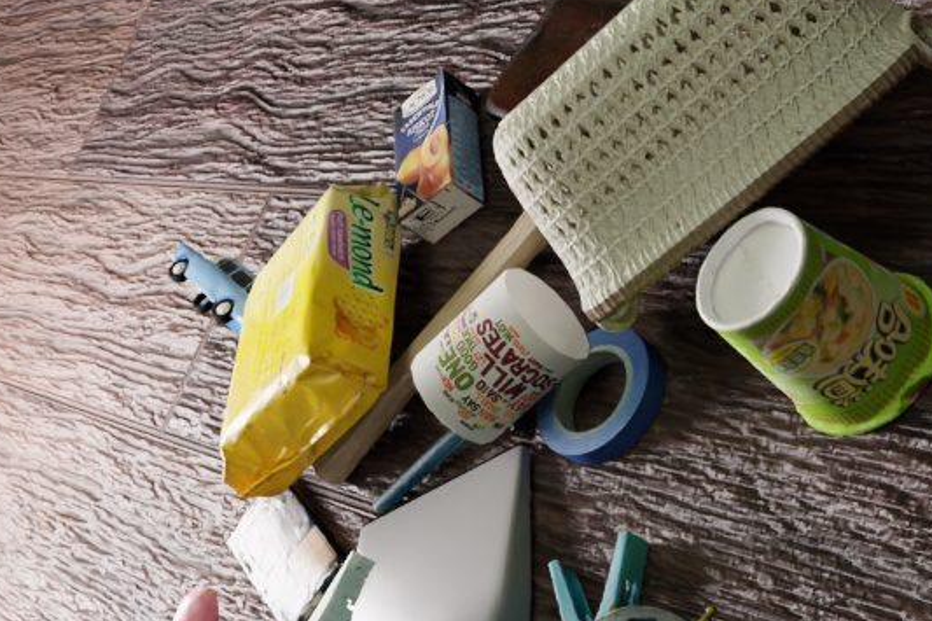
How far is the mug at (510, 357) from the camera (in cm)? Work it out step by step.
Edges: (436, 418), (562, 297)
Physical size ≈ 11.4 cm
Apparent size = √((562 − 436)² + (418 − 297)²) = 175 px
Focal length ≈ 1600 px
Distance from the camera = focal length × physical size ÷ apparent size = 1600 × 11.4 ÷ 175 = 104.2 cm
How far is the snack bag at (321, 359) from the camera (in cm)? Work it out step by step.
Edges: (335, 185), (279, 493)
Physical size ≈ 23.8 cm
Apparent size = √((335 − 279)² + (493 − 185)²) = 313 px
Distance from the camera = focal length × physical size ÷ apparent size = 1600 × 23.8 ÷ 313 = 121.7 cm
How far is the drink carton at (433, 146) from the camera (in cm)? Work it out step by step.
Edges: (437, 70), (447, 234)
Physical size ≈ 12.9 cm
Apparent size = √((447 − 437)² + (234 − 70)²) = 164 px
Distance from the camera = focal length × physical size ÷ apparent size = 1600 × 12.9 ÷ 164 = 125.9 cm
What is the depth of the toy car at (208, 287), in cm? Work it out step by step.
Edges: (172, 260), (245, 304)
Physical size ≈ 7.4 cm
Apparent size = √((245 − 172)² + (304 − 260)²) = 85 px
Distance from the camera = focal length × physical size ÷ apparent size = 1600 × 7.4 ÷ 85 = 139.3 cm
